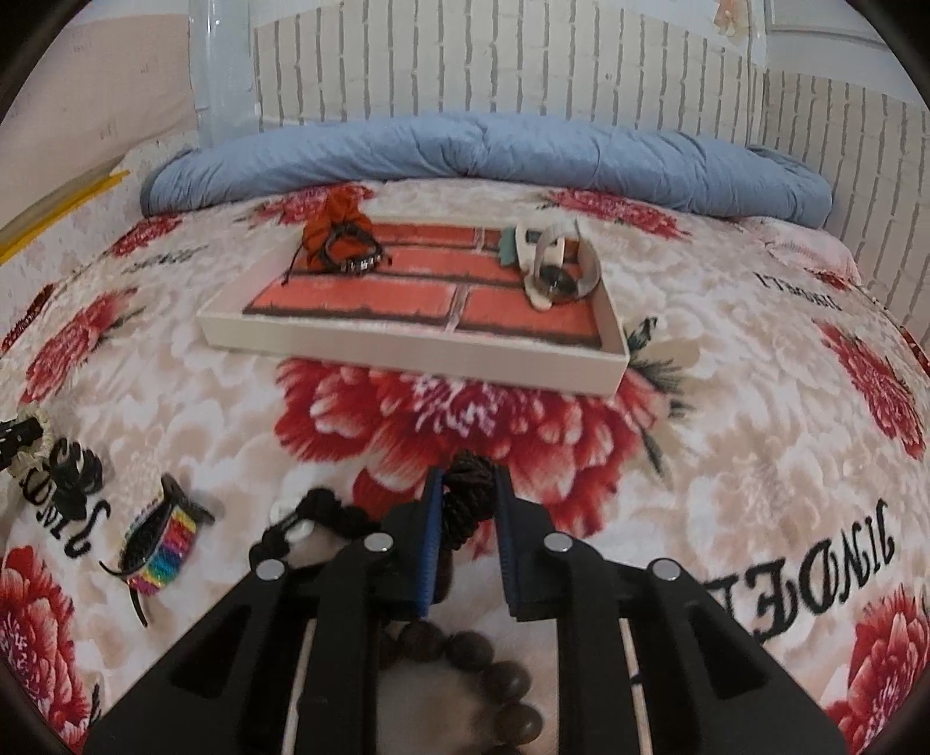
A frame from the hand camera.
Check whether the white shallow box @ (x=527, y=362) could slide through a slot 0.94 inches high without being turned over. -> No.
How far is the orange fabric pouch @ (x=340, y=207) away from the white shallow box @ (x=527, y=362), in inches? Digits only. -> 11.5
